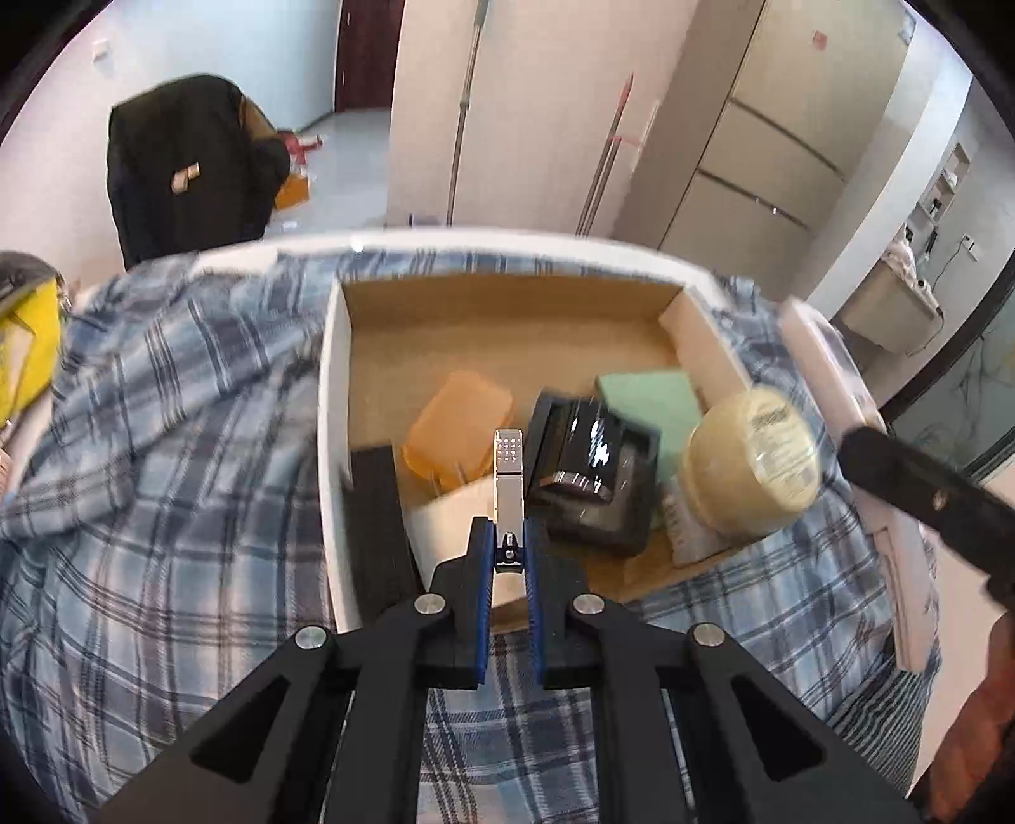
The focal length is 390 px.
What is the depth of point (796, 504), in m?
0.138
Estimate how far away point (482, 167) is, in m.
1.209
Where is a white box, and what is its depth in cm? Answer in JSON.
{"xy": [457, 513], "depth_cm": 15.1}
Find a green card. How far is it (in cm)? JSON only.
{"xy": [653, 397], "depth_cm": 22.8}
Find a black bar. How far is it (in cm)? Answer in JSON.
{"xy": [377, 508], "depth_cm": 14.2}
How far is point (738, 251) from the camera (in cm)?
99.8
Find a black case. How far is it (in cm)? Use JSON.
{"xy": [592, 472], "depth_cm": 15.7}
